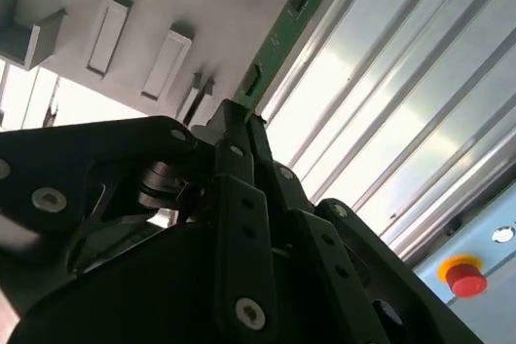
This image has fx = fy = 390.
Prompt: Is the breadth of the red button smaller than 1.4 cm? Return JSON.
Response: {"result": false}

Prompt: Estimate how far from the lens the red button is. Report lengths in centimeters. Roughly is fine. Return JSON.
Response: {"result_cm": 33}

